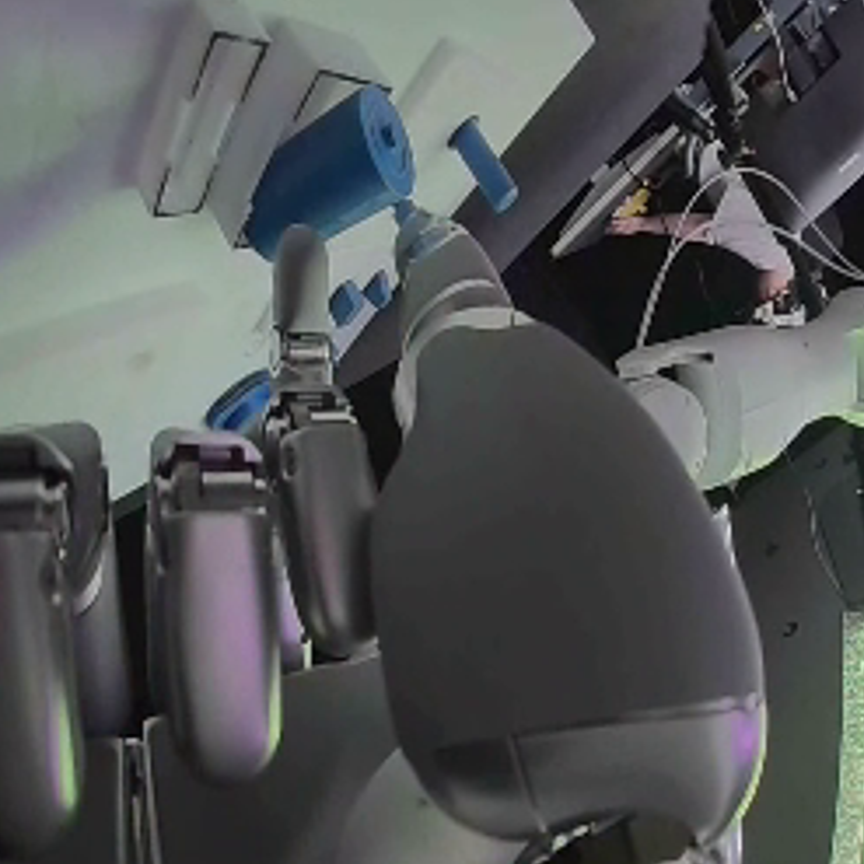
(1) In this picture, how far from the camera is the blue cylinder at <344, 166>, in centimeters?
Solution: 13.9 centimeters
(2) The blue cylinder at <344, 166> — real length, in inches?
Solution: 2.3 inches
